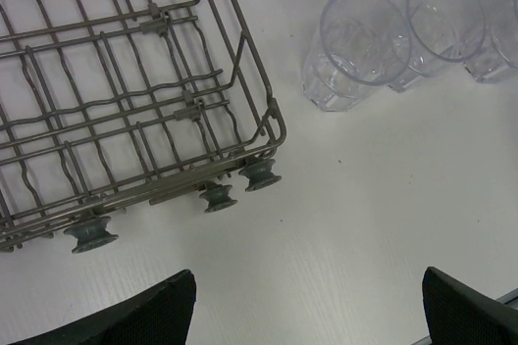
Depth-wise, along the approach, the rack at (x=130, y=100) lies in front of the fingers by 216 millimetres.
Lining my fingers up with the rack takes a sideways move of 153 millimetres left.
